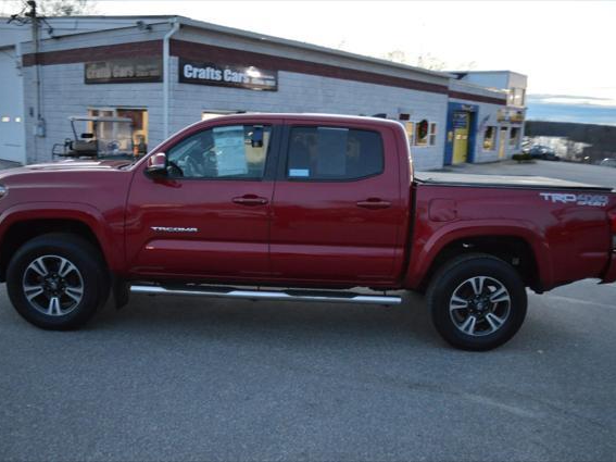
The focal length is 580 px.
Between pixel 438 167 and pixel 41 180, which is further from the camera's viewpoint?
pixel 438 167

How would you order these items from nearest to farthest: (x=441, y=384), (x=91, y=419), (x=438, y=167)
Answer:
(x=91, y=419)
(x=441, y=384)
(x=438, y=167)

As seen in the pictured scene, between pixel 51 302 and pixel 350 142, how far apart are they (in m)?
2.96

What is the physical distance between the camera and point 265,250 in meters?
4.91

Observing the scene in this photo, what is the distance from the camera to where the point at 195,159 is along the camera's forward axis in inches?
197

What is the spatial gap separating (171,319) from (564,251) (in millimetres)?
3625

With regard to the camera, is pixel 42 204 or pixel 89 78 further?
pixel 89 78

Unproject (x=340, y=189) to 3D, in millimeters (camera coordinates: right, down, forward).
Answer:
(273, -346, 4853)

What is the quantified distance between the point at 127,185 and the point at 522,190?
334 centimetres

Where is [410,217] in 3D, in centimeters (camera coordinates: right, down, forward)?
(86, -11, 488)

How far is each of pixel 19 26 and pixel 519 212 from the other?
22.9 m

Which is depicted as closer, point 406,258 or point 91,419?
point 91,419

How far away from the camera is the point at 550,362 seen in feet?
15.9

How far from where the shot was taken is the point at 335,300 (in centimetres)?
491

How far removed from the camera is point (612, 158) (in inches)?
2866

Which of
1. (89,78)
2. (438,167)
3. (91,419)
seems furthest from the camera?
(438,167)

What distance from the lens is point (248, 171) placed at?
496 cm

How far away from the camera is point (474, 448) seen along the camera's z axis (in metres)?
3.41

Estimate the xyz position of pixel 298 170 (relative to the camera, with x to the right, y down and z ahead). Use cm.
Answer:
(-8, -52, 494)

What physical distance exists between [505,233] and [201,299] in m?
3.22

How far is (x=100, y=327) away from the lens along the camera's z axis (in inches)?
206

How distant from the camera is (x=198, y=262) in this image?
495cm

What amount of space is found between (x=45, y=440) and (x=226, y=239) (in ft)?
7.00
